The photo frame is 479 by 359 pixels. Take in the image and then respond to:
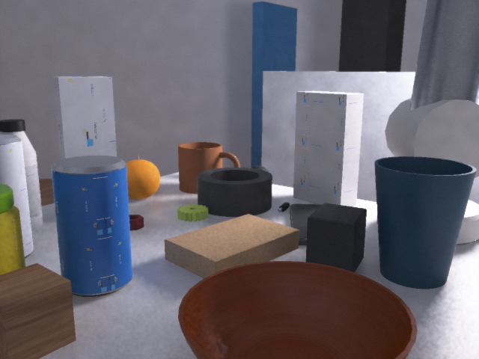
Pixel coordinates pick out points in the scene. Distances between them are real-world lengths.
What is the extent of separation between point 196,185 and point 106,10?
108.73 inches

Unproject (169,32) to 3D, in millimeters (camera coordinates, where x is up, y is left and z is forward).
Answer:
(1007, 479, 3145)

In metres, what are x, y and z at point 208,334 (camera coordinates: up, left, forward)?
(-0.111, 0.022, 0.328)

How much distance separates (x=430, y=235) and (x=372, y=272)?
0.265ft

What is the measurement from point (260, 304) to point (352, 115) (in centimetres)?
37.9

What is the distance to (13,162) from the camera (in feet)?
1.563

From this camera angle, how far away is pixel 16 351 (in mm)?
319

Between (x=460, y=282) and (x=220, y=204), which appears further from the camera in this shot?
(x=220, y=204)

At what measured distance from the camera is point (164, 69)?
3.204m

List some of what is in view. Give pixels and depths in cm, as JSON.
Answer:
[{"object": "cup", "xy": [420, 217], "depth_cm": 41.8}, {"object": "can", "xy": [93, 224], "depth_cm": 40.4}]

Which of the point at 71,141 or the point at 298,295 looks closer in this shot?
the point at 298,295

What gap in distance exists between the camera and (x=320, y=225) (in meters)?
0.465

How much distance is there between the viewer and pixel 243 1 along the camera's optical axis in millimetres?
3075

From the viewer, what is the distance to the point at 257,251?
487mm

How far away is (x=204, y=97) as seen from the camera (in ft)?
10.619

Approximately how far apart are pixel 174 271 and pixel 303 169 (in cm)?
32.2

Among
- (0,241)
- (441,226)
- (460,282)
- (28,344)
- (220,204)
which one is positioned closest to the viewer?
(28,344)

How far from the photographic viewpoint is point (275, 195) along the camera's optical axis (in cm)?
76.5
